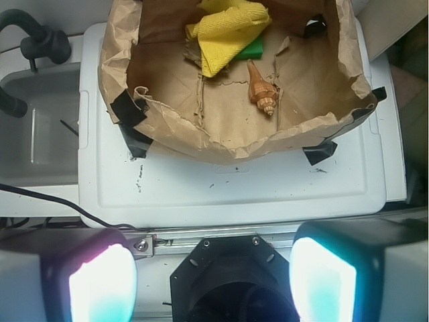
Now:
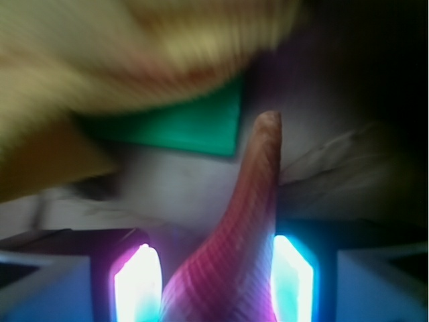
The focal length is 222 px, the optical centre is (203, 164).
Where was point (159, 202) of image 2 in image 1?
[243, 74]
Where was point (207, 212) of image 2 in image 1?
[258, 73]
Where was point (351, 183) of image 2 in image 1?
[294, 54]
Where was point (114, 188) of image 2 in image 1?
[227, 74]
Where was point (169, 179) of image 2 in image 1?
[244, 67]
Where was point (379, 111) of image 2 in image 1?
[295, 35]
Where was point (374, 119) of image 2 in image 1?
[295, 37]
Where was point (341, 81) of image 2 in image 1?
[283, 30]
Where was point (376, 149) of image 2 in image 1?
[298, 44]
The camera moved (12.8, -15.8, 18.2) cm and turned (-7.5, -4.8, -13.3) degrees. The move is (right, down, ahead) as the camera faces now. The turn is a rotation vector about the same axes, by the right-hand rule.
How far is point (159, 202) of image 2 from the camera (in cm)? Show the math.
Same point in image 1: (243, 74)
Lens distortion: small
With the camera's turn undone = (243, 74) rotated by (7.5, 4.8, 13.3) degrees = (291, 51)
Parallax in y = 51 - 202 = -151 px
Pixels from centre = 51 - 164 = -113 px
Depth = (focal length * move down - pixels from centre * move ahead) / parallax = (222 * (-15.8) - (-113) * 18.2) / (-151) = (-3507.6 - (-2056.6)) / (-151) = -1451 / (-151) = 9.6 cm
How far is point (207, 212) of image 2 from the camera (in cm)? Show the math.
Same point in image 1: (258, 73)
Lens distortion: small
With the camera's turn undone = (258, 73) rotated by (7.5, 4.8, 13.3) degrees = (307, 53)
Parallax in y = 53 - 212 = -159 px
Pixels from centre = 53 - 164 = -111 px
Depth = (focal length * move down - pixels from centre * move ahead) / parallax = (222 * (-15.8) - (-111) * 18.2) / (-159) = (-3507.6 - (-2020.2)) / (-159) = -1487.4 / (-159) = 9.4 cm
